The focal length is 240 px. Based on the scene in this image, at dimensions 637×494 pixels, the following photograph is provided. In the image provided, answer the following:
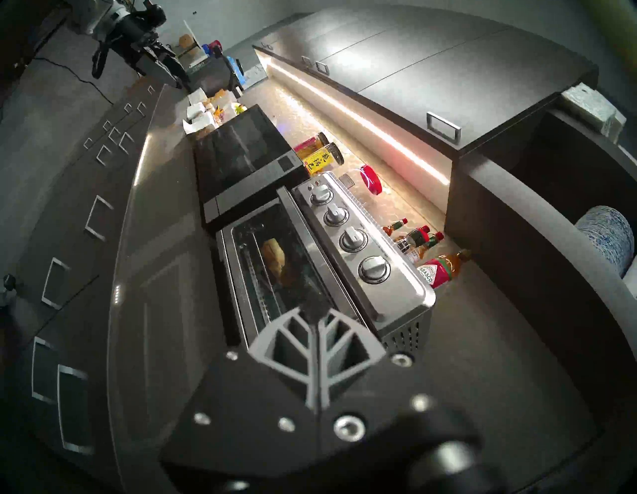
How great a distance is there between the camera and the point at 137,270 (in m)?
0.318

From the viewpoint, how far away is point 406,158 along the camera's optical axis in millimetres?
817

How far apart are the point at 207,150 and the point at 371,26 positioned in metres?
1.159

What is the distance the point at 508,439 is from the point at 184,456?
0.757m

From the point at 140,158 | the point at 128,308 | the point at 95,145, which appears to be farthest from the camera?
the point at 95,145

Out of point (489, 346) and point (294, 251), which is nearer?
point (294, 251)

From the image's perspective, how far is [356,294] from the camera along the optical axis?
37.8cm

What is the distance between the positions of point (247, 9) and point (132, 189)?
528.5 cm

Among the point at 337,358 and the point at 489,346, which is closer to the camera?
the point at 337,358

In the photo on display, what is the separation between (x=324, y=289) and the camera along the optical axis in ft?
1.227

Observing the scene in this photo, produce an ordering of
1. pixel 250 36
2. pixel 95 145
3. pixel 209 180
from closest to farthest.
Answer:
pixel 209 180 < pixel 95 145 < pixel 250 36

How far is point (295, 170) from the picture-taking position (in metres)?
0.595

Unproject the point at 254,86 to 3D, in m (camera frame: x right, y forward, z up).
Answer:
(-0.588, 2.202, 1.493)

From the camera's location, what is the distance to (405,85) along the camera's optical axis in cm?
71.9

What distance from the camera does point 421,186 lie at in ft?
2.772

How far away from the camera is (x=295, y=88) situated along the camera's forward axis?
165.6cm

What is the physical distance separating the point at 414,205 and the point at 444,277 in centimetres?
40.1

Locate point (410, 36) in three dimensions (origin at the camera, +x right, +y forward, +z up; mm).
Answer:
(424, 934, 913)

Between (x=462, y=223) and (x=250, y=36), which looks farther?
(x=250, y=36)

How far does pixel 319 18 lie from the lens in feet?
5.431

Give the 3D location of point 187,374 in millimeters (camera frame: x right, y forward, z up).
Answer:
(-169, 295, -177)

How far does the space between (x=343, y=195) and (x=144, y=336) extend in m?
0.425

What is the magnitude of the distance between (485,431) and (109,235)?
88.0cm
